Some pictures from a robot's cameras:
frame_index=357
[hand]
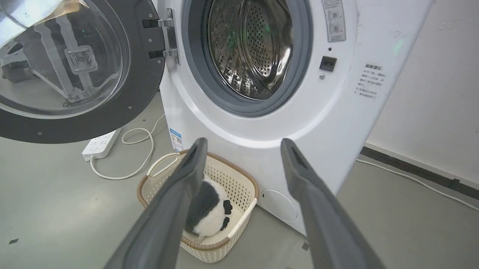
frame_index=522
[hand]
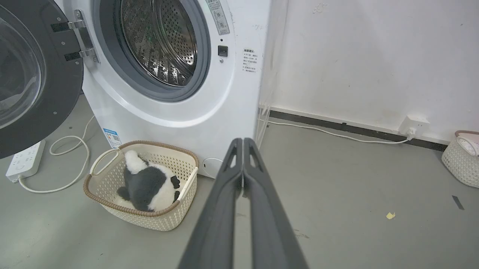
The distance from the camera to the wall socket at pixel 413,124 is 81.4 centimetres.
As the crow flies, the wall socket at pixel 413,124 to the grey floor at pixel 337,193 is 53.1 centimetres.
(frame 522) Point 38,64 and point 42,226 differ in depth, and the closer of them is point 38,64.
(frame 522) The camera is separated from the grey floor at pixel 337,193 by 67.7 centimetres.
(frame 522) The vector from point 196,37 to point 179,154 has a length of 37.1 centimetres.
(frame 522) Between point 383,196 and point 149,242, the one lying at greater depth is point 383,196.
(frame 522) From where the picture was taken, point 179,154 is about 61.9 centimetres away.
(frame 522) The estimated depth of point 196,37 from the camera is 40.5 centimetres.
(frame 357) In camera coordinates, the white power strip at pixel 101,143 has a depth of 81.9 centimetres.
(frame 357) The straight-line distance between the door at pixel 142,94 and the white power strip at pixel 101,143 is 49.4 centimetres.
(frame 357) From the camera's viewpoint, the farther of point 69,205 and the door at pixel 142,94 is point 69,205.
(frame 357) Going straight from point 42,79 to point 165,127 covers 61.1 centimetres.
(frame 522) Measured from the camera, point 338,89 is 86.0 centimetres away.
